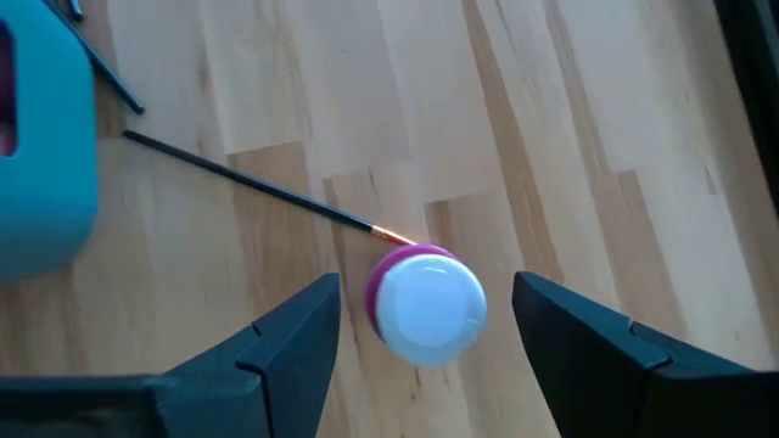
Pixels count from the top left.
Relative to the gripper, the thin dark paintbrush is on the left.
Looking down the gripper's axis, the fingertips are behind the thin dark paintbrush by 9.0 centimetres.
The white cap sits 1.6 centimetres from the gripper's fingertips.
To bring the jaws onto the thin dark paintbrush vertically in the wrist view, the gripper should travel 0.6 centimetres up.
